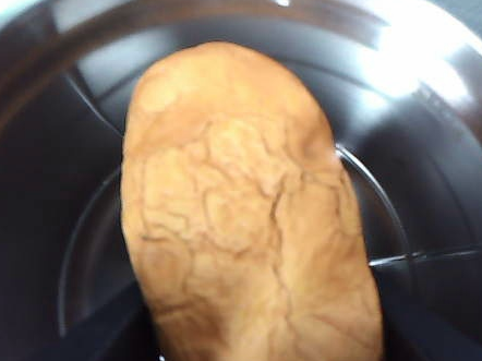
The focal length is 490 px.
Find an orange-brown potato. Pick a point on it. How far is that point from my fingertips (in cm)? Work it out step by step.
Where the fingertips would meet: at (264, 281), depth ≈ 12.3 cm
Orange-brown potato: at (240, 240), depth ≈ 9.6 cm
Ahead = object depth - fingertip depth = 9.6 - 12.3 = -2.7 cm
Right of the fingertips ≈ -0.5 cm
Down from the fingertips ≈ -1.4 cm
Total distance = √(ahead² + right² + down²) = √((-2.7)² + (-0.5)² + (-1.4)²) = 3.1 cm
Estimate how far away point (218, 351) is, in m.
0.095
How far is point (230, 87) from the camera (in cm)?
11.0
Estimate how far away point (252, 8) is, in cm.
13.3
